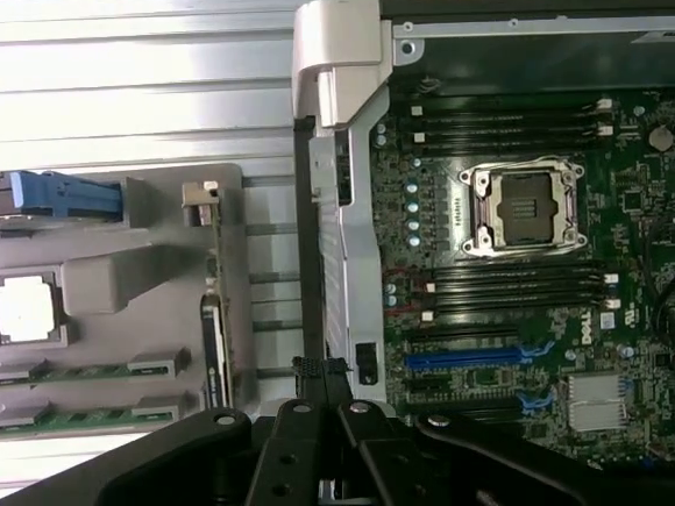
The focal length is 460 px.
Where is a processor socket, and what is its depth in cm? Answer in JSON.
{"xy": [526, 198], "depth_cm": 36.2}
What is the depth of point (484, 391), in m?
0.369
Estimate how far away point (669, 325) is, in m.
0.364
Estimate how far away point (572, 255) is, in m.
0.366
